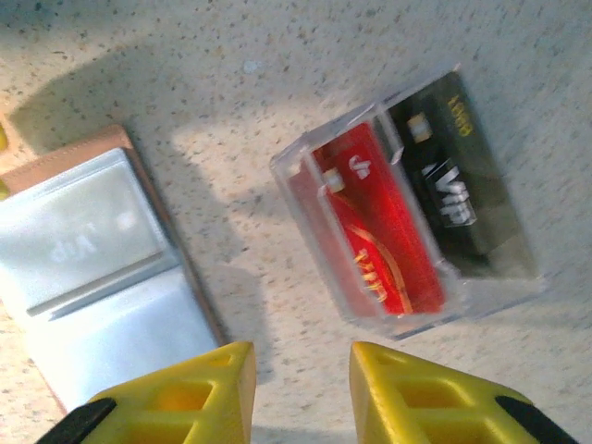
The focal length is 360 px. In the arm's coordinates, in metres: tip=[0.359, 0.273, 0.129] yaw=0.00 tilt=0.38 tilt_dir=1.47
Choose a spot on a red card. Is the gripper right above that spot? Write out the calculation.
Red card: pixel (379, 223)
Going straight down, the gripper lands at: (293, 269)
Offset right in the image ~ 0.039 m
Offset up in the image ~ 0.029 m
Image right, in the arm's axes = (cos(yaw), sin(yaw)) = (cos(0.00), sin(0.00)) = (1.000, 0.000)
Image up, in the arm's axes = (-sin(yaw), cos(yaw)) = (0.000, 1.000)
Move = offset right * image right + offset up * image up = 0.039 * (1.000, 0.000) + 0.029 * (0.000, 1.000) = (0.039, 0.029) m
Target = tip + move = (0.359, 0.273) + (0.039, 0.029) = (0.398, 0.302) m
Distance to move = sqrt(0.039**2 + 0.029**2) = 0.049 m
Lined up (within 0.02 m)? 0.049 >= 0.02, so no
